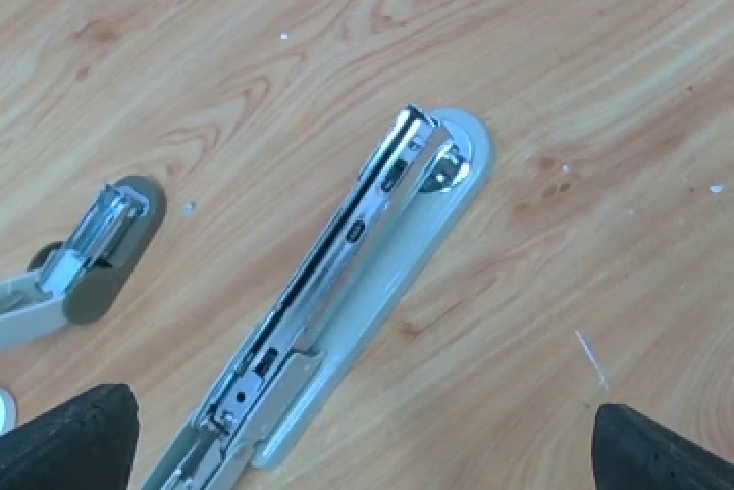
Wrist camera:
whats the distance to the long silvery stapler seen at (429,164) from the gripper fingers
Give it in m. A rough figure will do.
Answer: 0.16 m.
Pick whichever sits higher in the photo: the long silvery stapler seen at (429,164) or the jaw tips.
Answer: The long silvery stapler seen at (429,164).
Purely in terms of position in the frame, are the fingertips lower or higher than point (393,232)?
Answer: Lower.
